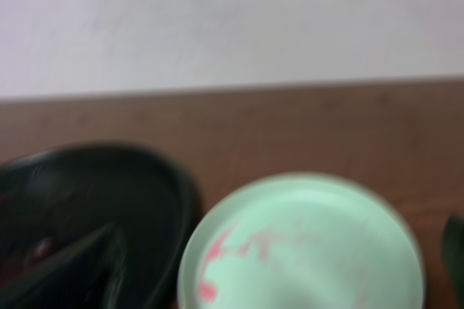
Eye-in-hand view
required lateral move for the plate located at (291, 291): Right
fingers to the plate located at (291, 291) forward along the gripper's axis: 107 millimeters
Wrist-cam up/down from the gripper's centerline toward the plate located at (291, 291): Down
